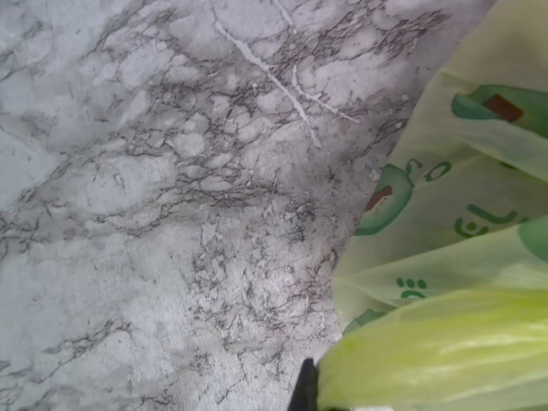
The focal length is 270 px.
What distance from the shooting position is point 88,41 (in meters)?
0.296

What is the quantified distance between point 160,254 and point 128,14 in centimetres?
21.8

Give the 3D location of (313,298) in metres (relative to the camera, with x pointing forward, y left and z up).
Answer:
(0.223, -0.035, -0.076)

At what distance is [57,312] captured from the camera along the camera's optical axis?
11.26 inches

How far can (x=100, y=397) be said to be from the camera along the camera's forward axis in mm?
269

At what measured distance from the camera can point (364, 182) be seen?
0.217 meters

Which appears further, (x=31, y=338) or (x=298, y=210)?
(x=31, y=338)

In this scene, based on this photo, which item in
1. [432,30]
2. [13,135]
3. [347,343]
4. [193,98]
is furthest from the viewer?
[13,135]

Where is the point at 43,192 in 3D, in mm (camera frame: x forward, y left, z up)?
(299, 224, 11)

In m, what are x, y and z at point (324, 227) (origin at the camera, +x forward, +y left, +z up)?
(0.224, -0.045, -0.018)

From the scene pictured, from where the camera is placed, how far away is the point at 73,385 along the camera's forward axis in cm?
27.7

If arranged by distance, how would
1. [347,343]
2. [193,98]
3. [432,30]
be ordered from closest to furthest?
[347,343], [432,30], [193,98]

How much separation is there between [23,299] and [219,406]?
0.723 feet

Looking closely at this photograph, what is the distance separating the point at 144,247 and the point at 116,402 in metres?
0.139

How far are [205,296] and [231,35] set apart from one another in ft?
0.736

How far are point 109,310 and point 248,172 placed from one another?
183mm

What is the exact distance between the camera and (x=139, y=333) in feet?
0.862

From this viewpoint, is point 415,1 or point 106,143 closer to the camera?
point 415,1

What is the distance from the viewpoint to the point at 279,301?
23.0cm

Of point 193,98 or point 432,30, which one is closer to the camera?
point 432,30

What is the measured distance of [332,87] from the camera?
23.1 cm

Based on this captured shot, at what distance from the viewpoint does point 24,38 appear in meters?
0.316

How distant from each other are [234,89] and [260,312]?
0.190 m
